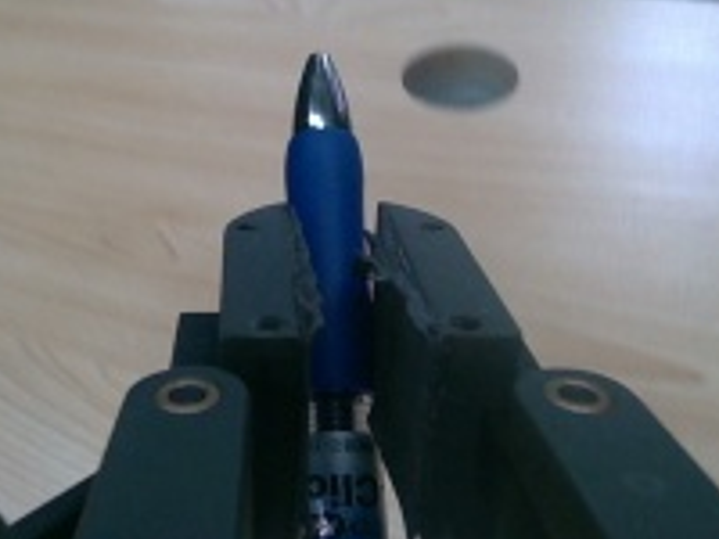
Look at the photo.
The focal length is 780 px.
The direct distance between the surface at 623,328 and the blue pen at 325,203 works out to 7.0 inches.
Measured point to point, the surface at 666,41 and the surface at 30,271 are 11.2 inches apart.
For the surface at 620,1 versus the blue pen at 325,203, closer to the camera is the blue pen at 325,203.
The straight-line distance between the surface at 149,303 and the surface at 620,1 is 10.5 inches.
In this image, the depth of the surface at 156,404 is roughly 2.6 inches.
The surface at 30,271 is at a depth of 10.9 inches.
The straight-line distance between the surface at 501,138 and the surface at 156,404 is 10.5 inches.
